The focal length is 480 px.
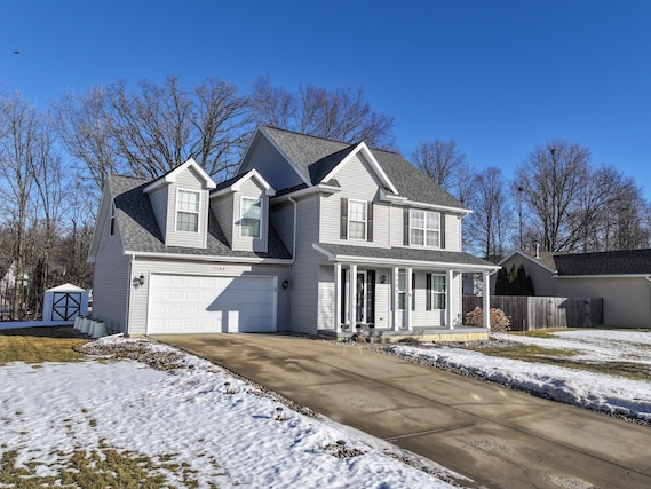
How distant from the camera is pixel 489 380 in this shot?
987cm

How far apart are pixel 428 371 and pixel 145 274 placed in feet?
30.2

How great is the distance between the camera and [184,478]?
453cm

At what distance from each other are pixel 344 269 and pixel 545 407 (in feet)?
32.1

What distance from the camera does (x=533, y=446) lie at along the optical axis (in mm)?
6024

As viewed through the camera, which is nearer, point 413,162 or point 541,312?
point 541,312

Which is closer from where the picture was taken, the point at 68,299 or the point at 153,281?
the point at 153,281

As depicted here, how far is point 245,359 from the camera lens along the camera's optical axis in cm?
1106

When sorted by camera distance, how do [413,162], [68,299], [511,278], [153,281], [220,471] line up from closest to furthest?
[220,471], [153,281], [68,299], [511,278], [413,162]

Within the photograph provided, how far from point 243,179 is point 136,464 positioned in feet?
42.4

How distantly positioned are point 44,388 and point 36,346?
6.21 metres

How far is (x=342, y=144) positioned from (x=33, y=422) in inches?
709

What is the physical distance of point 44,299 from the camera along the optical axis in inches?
949

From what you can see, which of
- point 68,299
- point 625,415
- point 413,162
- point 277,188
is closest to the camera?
point 625,415

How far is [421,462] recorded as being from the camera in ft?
17.4

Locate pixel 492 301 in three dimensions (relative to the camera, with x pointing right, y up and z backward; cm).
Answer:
(860, -294, -2495)

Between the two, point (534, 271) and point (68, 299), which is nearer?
point (68, 299)

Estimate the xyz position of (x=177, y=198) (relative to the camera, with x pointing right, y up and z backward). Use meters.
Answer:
(-4.94, 1.53, -15.95)

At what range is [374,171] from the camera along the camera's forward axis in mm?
17994

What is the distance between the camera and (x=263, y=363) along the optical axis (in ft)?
34.8

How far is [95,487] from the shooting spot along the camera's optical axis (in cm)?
423

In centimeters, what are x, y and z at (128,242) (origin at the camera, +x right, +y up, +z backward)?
(-610, 7, -1476)

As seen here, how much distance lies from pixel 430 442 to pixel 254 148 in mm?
17505
